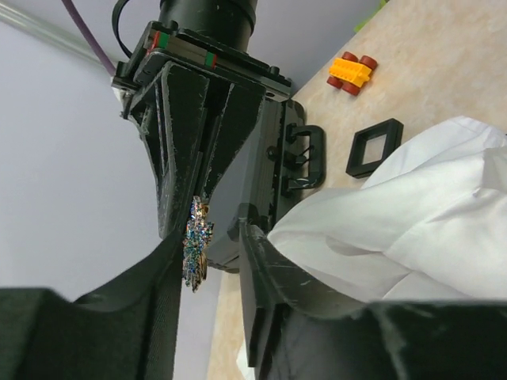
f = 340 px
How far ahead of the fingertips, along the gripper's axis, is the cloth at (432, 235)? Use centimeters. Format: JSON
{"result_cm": 3.2}
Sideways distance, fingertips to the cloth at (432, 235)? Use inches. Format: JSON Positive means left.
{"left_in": -5.3}
